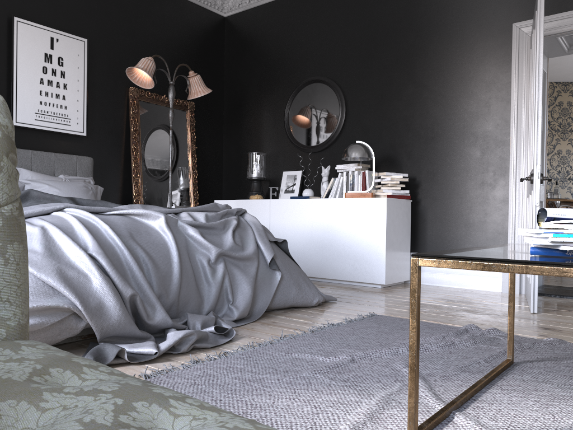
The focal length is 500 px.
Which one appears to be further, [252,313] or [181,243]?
[252,313]

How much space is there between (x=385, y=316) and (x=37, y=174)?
3.52 meters

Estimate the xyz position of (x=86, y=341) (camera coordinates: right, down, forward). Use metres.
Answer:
(-1.05, 0.61, 2.61)

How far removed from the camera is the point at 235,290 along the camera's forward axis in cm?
320

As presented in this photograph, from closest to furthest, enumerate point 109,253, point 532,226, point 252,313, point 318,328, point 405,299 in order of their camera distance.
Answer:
1. point 109,253
2. point 318,328
3. point 252,313
4. point 532,226
5. point 405,299

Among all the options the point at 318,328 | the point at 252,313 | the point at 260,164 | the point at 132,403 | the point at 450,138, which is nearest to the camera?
the point at 132,403

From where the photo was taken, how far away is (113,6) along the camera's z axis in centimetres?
569

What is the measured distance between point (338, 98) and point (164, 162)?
2271mm

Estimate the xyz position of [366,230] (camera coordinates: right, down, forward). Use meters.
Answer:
(0.79, 0.05, 4.90)

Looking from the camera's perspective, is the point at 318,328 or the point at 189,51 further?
the point at 189,51

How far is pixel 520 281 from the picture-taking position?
15.2 feet

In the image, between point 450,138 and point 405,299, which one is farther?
point 450,138

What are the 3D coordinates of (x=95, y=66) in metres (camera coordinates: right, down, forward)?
(-2.13, -1.77, 5.54)

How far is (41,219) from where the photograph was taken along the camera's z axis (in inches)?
103

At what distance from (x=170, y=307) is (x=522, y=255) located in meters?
1.94

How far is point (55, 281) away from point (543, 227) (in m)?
2.02

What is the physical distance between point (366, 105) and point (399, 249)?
1753 millimetres

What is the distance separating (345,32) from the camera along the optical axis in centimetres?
582

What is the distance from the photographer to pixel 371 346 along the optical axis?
258 cm

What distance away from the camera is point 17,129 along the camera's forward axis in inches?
193

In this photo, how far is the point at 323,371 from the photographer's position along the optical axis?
213 cm

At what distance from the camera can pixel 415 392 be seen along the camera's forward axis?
1452 mm

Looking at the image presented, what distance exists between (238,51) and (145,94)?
1.61m
